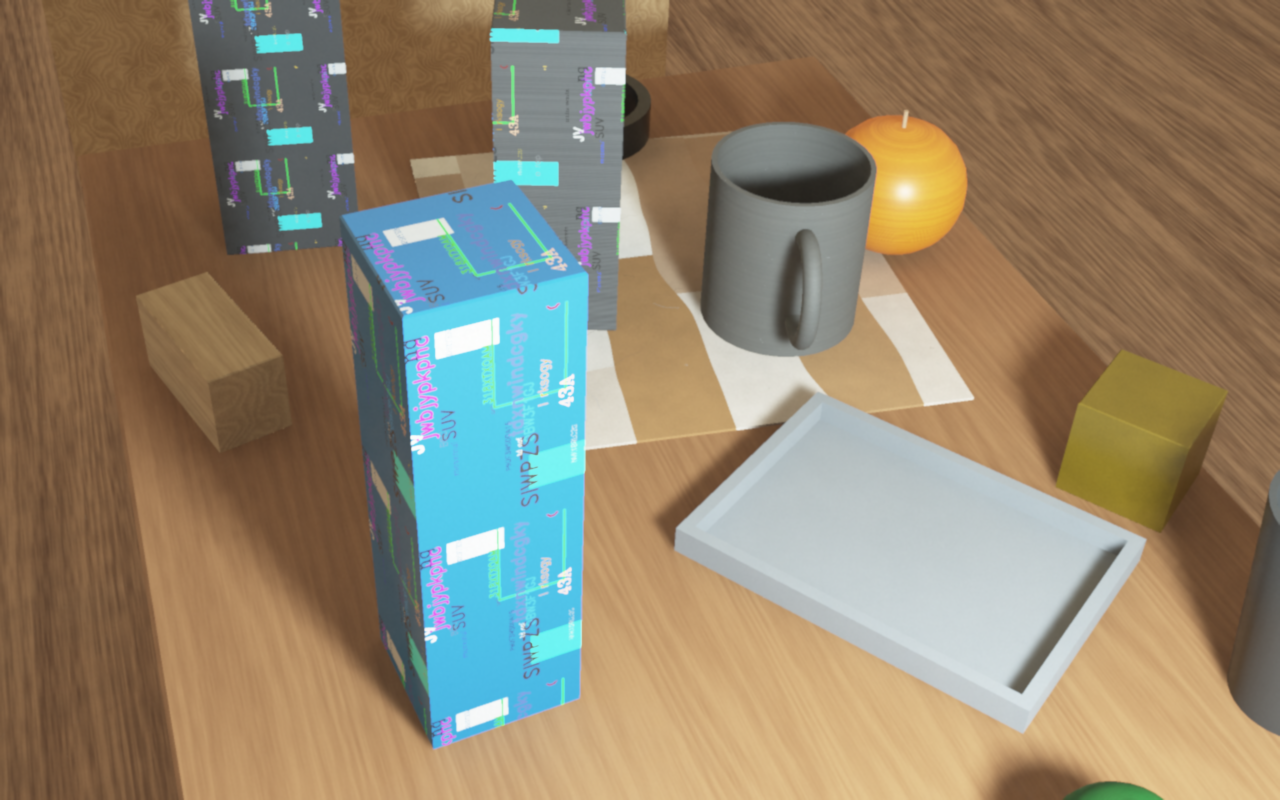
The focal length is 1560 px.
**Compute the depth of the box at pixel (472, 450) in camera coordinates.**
54.3 cm

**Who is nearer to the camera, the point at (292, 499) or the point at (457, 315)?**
the point at (457, 315)

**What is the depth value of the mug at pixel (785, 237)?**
79.4 cm

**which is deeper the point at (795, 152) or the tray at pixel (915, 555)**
the point at (795, 152)

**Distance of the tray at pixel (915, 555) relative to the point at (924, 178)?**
24.8 cm

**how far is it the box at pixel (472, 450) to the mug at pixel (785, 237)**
30.2 cm

